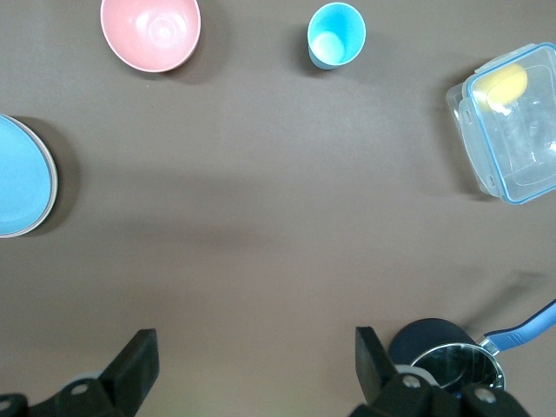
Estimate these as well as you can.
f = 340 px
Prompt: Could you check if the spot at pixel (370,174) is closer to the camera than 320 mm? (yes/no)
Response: no

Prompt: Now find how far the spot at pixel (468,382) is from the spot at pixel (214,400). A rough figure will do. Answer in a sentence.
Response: The straight-line distance between the spot at pixel (214,400) and the spot at pixel (468,382) is 459 mm.

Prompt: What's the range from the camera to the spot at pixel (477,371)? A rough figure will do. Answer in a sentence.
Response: The range from the camera to the spot at pixel (477,371) is 559 mm.

